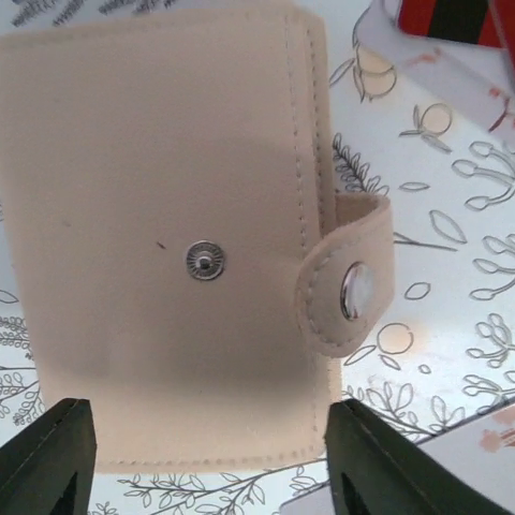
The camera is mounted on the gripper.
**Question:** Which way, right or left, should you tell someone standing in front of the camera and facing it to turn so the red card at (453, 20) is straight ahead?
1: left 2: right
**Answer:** 1: left

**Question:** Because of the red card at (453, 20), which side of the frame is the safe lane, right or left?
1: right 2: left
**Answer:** 2: left

